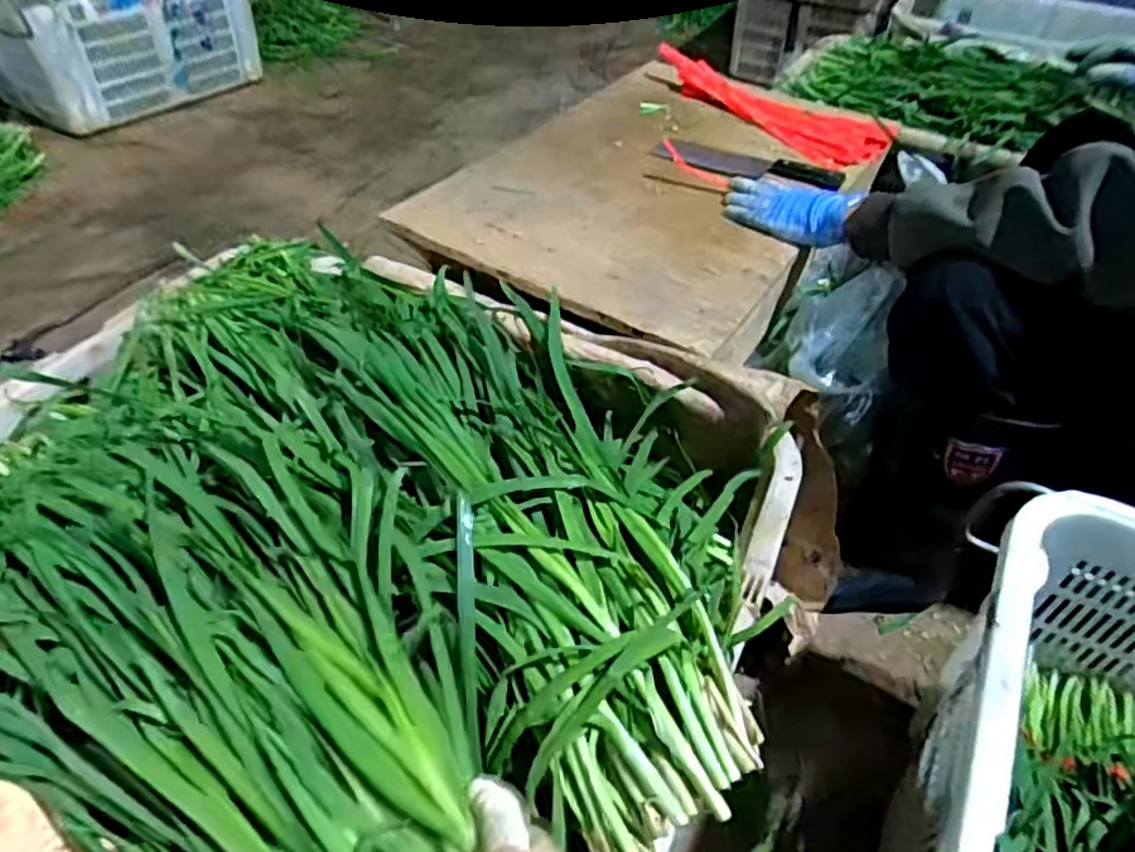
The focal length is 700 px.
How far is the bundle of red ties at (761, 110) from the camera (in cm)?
110.5
